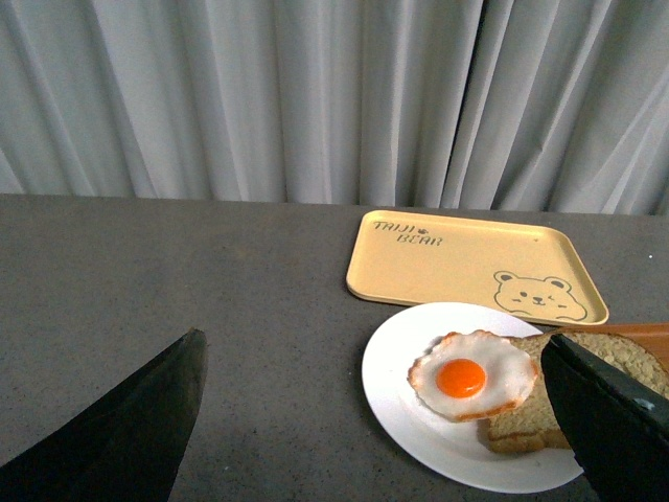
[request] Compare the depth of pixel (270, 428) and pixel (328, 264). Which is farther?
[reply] pixel (328, 264)
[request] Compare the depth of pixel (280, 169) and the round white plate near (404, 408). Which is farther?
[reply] pixel (280, 169)
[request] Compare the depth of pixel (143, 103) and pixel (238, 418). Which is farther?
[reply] pixel (143, 103)
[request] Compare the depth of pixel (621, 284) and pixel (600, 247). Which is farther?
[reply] pixel (600, 247)
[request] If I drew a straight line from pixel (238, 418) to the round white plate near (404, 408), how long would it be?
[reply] around 14.4 centimeters
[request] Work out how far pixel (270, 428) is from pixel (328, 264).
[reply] around 26.9 centimeters
